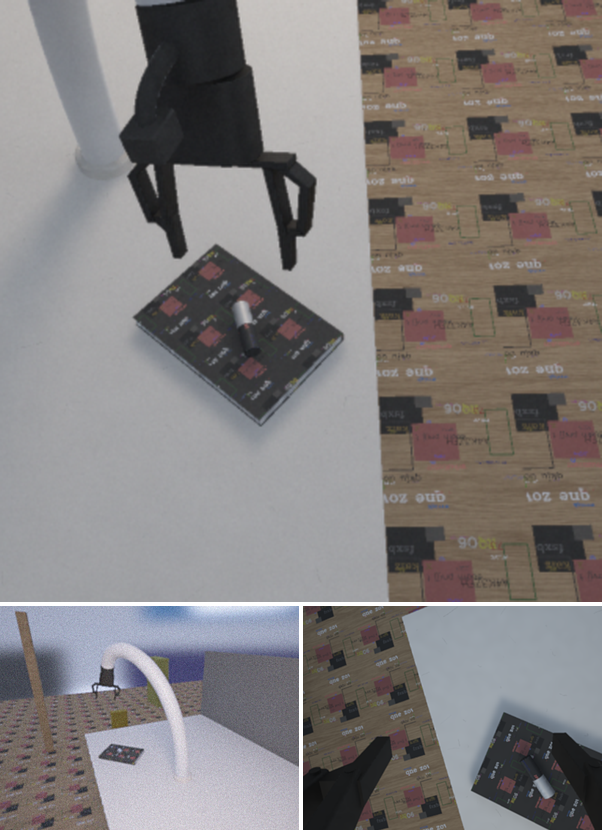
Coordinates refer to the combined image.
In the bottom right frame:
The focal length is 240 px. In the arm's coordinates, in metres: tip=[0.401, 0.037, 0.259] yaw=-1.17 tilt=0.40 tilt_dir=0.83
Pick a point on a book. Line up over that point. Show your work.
Book: at (518, 787)
Going straight down, the gripper lands at: (500, 719)
Gap right in the picture: about 0.029 m
Gap up in the picture: about -0.116 m
Picture right, in the arm's axes = (cos(yaw), sin(yaw)) = (cos(-1.17), sin(-1.17)) = (0.390, -0.921)
Picture up, in the arm's axes = (-sin(yaw), cos(yaw)) = (0.921, 0.390)
Move = gap right * picture right + gap up * picture up = 0.029 * (0.390, -0.921) + (-0.116) * (0.921, 0.390) = (-0.096, -0.072) m
Goal = tip + move = (0.401, 0.037) + (-0.096, -0.072) = (0.305, -0.035) m
Length of the move = sqrt((-0.096)^2 + (-0.072)^2) = 0.120 m
Lined up already (within 0.02 m)? 0.120 >= 0.02, so no
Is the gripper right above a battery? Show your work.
Battery: at (537, 776)
Going straight down, the gripper lands at: (500, 719)
Gap right in the picture: about 0.059 m
Gap up in the picture: about -0.091 m
Picture right, in the arm's axes = (cos(yaw), sin(yaw)) = (cos(-1.17), sin(-1.17)) = (0.390, -0.921)
Picture up, in the arm's axes = (-sin(yaw), cos(yaw)) = (0.921, 0.390)
Move = gap right * picture right + gap up * picture up = 0.059 * (0.390, -0.921) + (-0.091) * (0.921, 0.390) = (-0.061, -0.090) m
Goal = tip + move = (0.401, 0.037) + (-0.061, -0.090) = (0.340, -0.053) m
Length of the move = sqrt((-0.061)^2 + (-0.090)^2) = 0.109 m
Lined up (within 0.02 m)? 0.109 >= 0.02, so no
